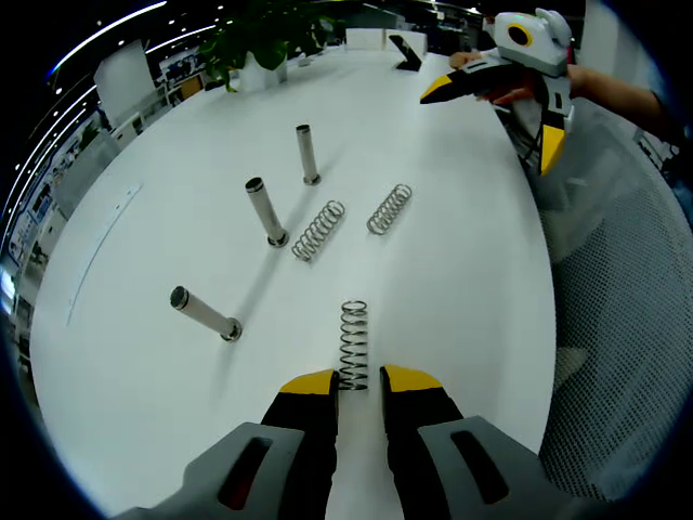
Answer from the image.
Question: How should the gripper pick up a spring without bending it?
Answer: Grip it gently around the coils.

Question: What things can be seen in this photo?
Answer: There are metal springs, metal pins, a white table, a potted plant, gripper jaws with yellow tips, and a person's arm with another gripper.

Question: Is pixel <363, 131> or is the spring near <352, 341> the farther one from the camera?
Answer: I think pixel <363, 131>.

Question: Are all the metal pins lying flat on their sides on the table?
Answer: No, the metal pins are standing upright.

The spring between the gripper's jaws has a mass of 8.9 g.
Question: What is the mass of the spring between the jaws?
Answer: 8.9 g

